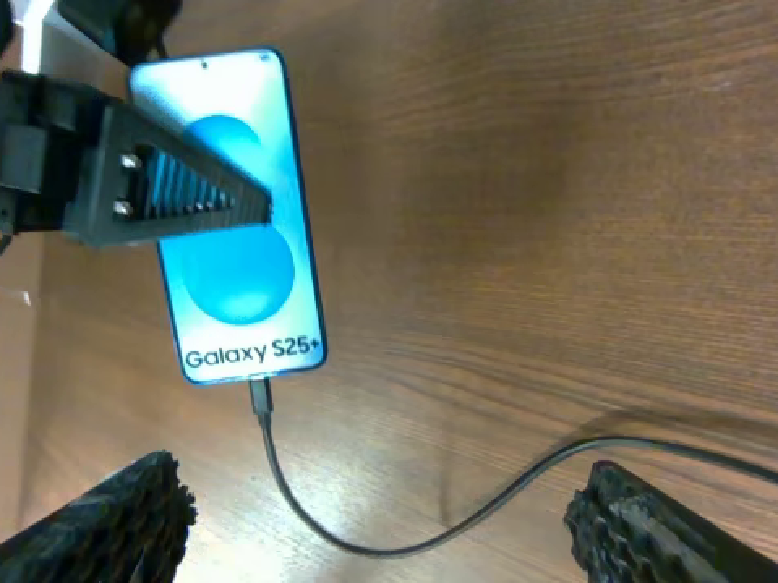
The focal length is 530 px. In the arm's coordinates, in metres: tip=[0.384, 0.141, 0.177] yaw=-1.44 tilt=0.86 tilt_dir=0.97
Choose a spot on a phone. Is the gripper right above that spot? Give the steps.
Phone: at (240, 277)
Spot straight below the gripper: (657, 401)
Error right in the picture: about -0.158 m
Error up in the picture: about 0.057 m
Picture right, in the arm's axes = (cos(yaw), sin(yaw)) = (cos(-1.44), sin(-1.44)) = (0.130, -0.991)
Picture up, in the arm's axes = (-sin(yaw), cos(yaw)) = (0.991, 0.130)
Move = error right * picture right + error up * picture up = -0.158 * (0.130, -0.991) + 0.057 * (0.991, 0.130) = (0.036, 0.164) m
Goal = tip + move = (0.384, 0.141) + (0.036, 0.164) = (0.420, 0.305) m
Distance to move = sqrt(0.036^2 + 0.164^2) = 0.168 m
Lined up (within 0.02 m)? 0.168 >= 0.02, so no
